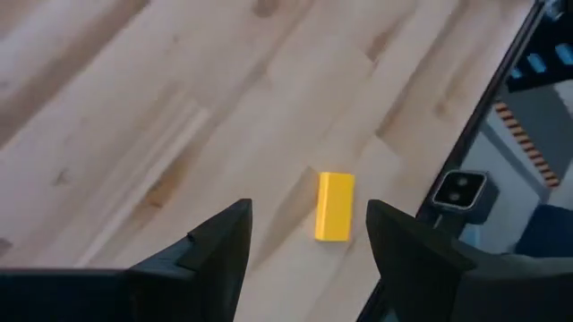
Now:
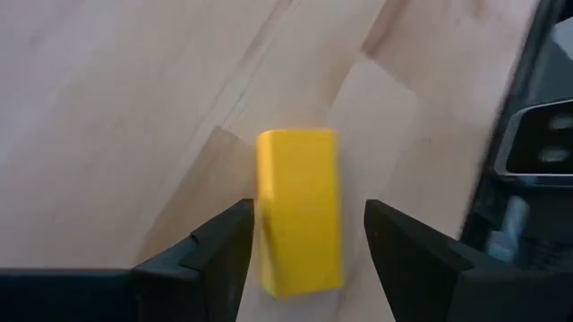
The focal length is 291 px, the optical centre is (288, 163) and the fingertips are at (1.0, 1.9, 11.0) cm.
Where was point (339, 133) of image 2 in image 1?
[355, 177]
